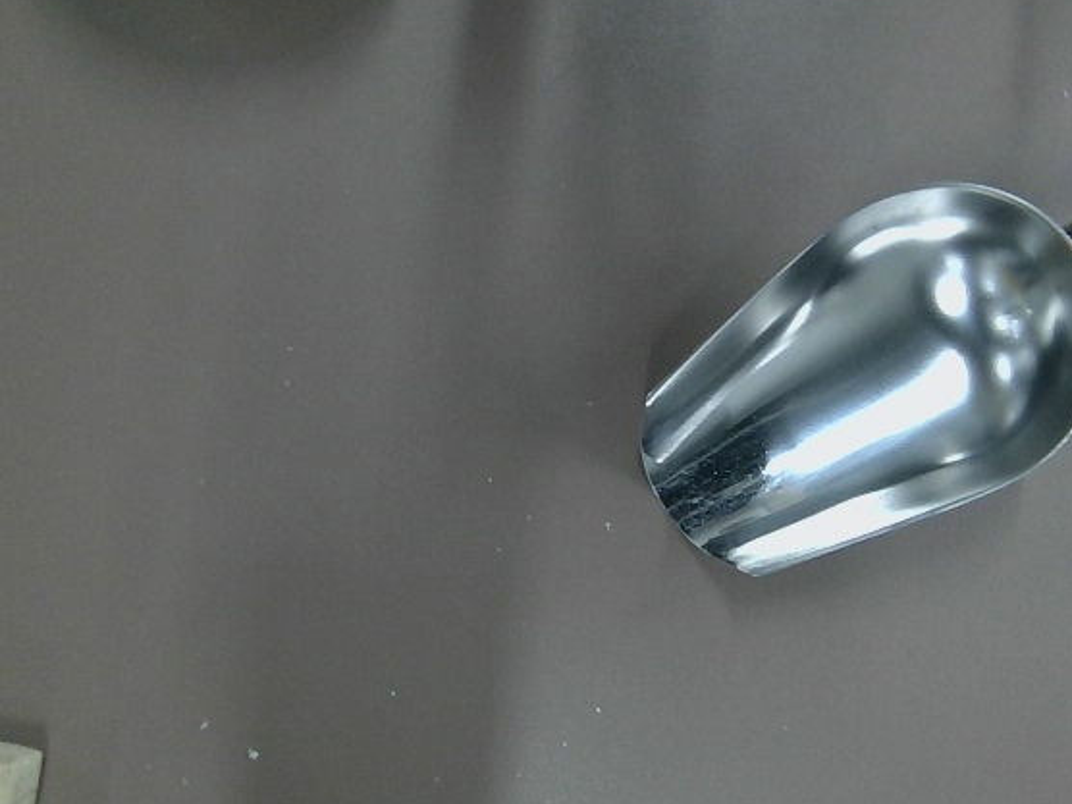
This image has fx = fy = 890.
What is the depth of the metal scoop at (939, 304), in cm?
27.5
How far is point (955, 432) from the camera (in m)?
0.287
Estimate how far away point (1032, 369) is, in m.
0.282
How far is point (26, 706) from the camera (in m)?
0.299
